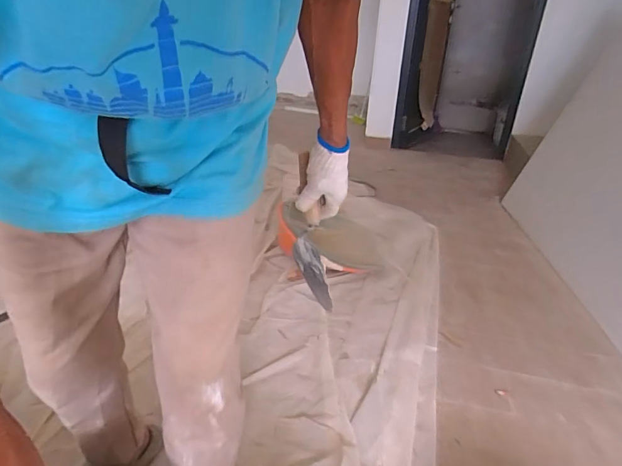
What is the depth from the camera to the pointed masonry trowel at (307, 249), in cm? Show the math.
Edges: (301, 152), (325, 310)
Real size across the view ≈ 27.2 cm
Size in the image = √((325 - 301)² + (310 - 152)²) = 160 px
Focal length ≈ 410 px
Depth = focal length × real size / size in the image = 410 × 27.2 / 160 = 69.7 cm
